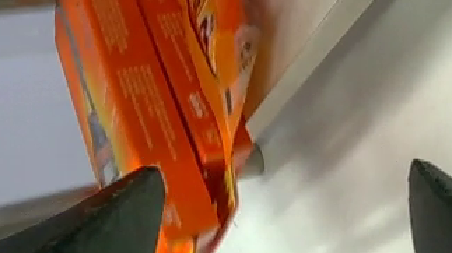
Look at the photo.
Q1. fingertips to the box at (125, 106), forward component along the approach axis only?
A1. 7.4cm

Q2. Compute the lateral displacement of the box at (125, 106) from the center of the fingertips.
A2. left: 7.2cm

